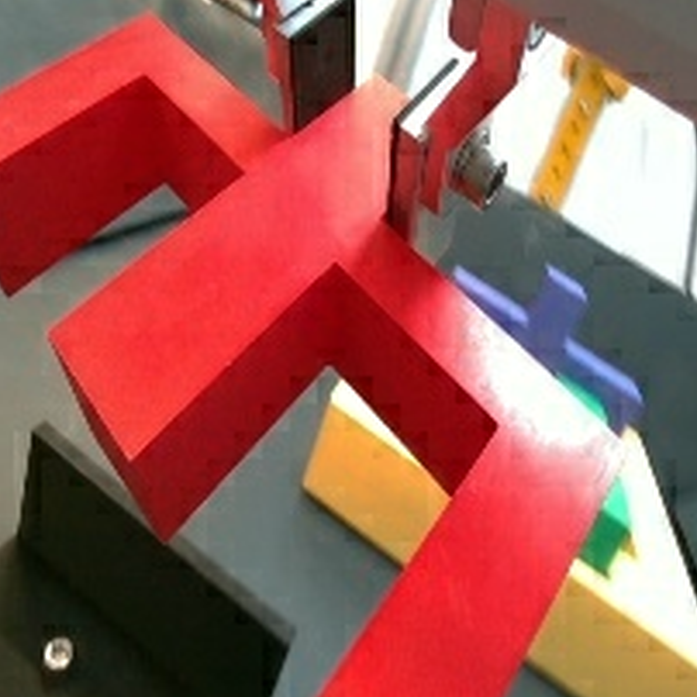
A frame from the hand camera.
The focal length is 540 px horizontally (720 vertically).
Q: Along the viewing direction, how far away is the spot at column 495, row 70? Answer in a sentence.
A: The spot at column 495, row 70 sits 10.4 cm from the camera.
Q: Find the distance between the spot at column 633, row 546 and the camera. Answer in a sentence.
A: As far as I can tell, the spot at column 633, row 546 is 34.5 cm from the camera.
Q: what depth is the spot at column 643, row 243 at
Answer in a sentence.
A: The z-distance from the camera to the spot at column 643, row 243 is 75.3 cm.
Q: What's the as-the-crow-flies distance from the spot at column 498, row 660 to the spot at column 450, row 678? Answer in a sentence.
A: In the real scene, the spot at column 498, row 660 and the spot at column 450, row 678 are separated by 0.8 cm, point to point.
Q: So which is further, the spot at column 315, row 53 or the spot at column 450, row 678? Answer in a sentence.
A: Between the spot at column 315, row 53 and the spot at column 450, row 678, the greater distance from the camera belongs to the spot at column 315, row 53.
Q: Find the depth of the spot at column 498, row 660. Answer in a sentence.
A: The camera sees the spot at column 498, row 660 at a depth of 8.4 cm.
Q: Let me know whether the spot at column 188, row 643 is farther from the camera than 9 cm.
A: Yes.
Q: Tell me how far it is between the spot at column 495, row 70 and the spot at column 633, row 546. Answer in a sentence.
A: Between the spot at column 495, row 70 and the spot at column 633, row 546, the distance is 31.4 cm.
